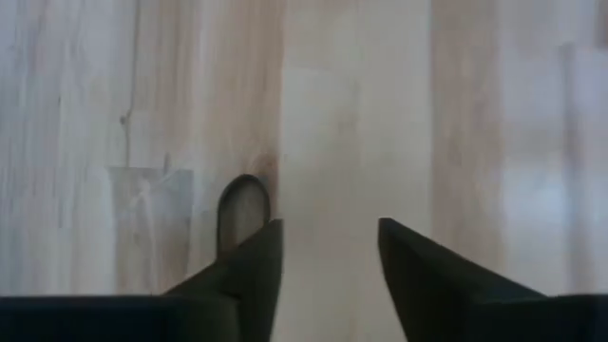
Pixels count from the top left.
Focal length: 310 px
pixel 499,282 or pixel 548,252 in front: pixel 499,282
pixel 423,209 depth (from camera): 17.9 cm
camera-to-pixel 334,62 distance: 17.6 cm
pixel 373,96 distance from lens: 17.9 cm
